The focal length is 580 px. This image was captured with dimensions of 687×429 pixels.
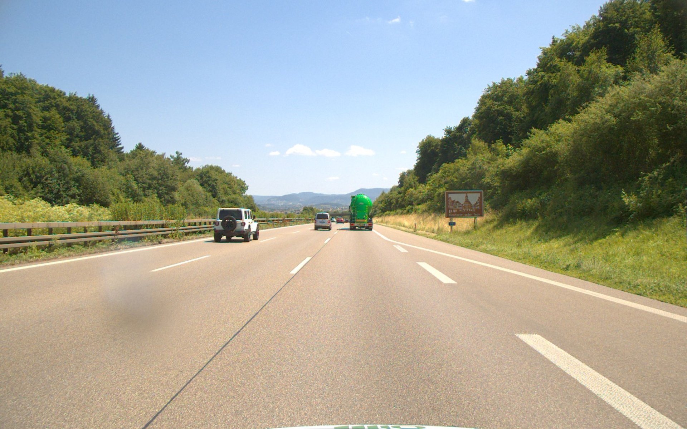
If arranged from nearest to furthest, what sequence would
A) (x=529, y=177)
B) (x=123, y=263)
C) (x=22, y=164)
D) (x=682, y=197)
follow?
(x=123, y=263) → (x=682, y=197) → (x=529, y=177) → (x=22, y=164)

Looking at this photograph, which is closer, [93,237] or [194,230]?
[93,237]

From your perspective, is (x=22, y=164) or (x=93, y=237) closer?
(x=93, y=237)

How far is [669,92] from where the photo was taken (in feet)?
80.7

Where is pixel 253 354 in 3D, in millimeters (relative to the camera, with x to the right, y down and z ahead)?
(-1058, 1516, 6420)

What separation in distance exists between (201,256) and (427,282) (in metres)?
10.8

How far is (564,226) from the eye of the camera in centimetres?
2908

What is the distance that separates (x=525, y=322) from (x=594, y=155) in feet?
95.5

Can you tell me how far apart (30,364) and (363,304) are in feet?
17.9

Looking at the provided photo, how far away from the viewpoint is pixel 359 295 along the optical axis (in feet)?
36.7

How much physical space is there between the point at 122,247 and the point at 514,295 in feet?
60.9

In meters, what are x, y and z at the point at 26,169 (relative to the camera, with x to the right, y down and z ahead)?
(-41.71, -5.15, 74.64)

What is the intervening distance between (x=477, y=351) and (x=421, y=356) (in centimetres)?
74

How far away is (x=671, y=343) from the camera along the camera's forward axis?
7211mm

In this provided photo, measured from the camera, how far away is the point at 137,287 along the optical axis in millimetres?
12141

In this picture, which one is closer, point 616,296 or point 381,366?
point 381,366

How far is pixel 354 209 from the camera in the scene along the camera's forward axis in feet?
208

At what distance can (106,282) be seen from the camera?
13.0m

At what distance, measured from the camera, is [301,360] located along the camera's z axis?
240 inches

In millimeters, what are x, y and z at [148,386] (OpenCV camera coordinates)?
(-1817, 1515, 5231)

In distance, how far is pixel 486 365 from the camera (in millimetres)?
5970

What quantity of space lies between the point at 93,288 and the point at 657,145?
80.2 feet

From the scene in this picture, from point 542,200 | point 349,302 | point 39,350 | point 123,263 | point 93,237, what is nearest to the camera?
point 39,350
